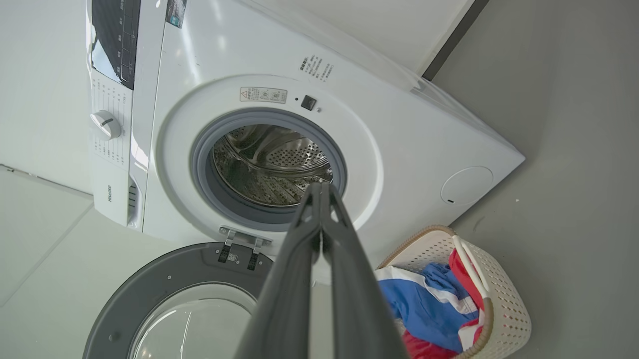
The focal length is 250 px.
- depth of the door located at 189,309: 52.9 cm
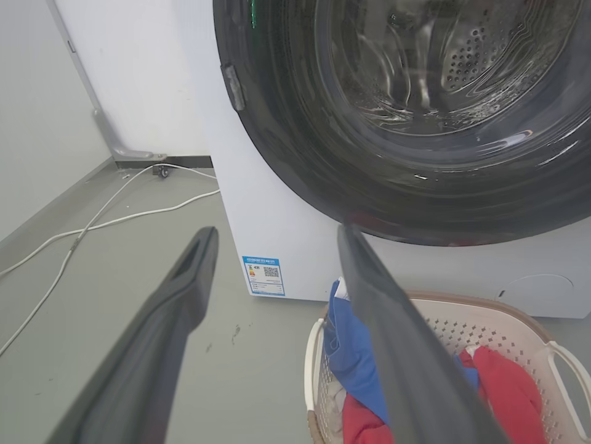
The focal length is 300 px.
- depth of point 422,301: 44.8 cm
